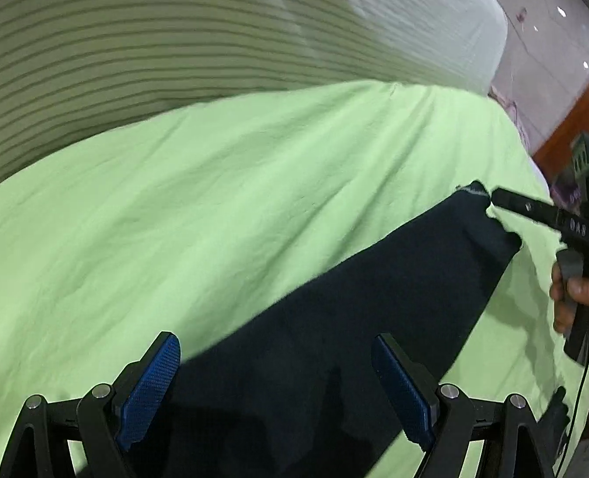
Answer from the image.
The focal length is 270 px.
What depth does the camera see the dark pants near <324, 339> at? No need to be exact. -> Roughly 15 cm
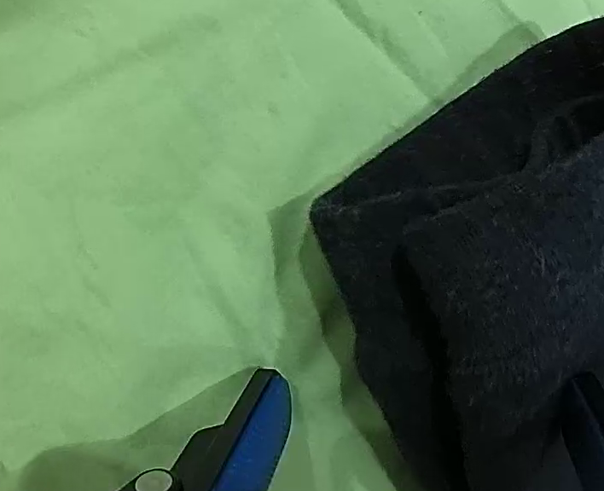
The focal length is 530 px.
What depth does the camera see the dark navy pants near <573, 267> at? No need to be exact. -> Roughly 10 cm
